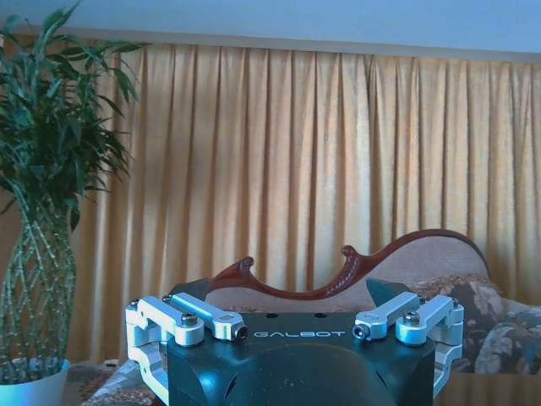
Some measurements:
- Give me the depth of pixel <225, 171>. No need to be exact.
- 8 feet
- Of pixel <95, 150> and pixel <497, 156>, is the latter farther from the camera? Return a boolean.
- true
- From this vantage point, how far off is pixel <451, 260>? No need to be exact.
- 6 feet
- Tell me how far into the scene pixel <305, 52> sits, measured from the camera. No need to be exact.
- 8 feet
